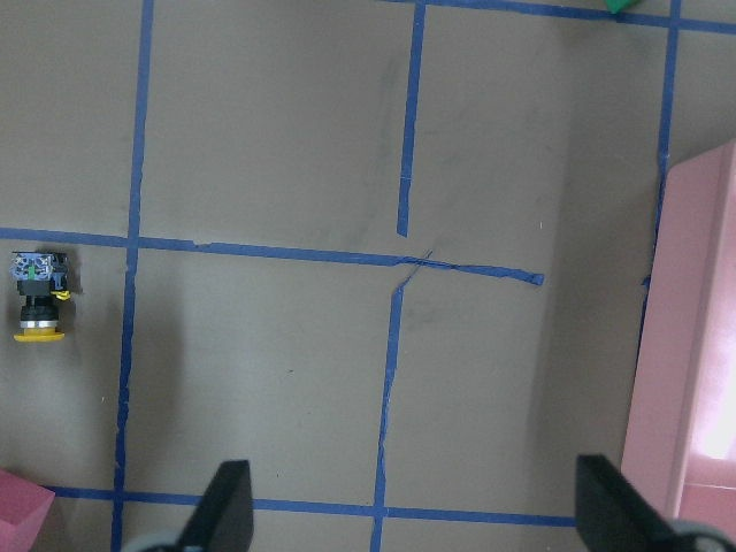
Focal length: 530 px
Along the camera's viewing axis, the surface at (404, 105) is 19.0 inches out.
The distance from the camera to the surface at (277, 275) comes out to 19.2 inches.
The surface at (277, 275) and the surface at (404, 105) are 7.6 inches apart.
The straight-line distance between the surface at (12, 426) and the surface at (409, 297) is 15.1 inches.
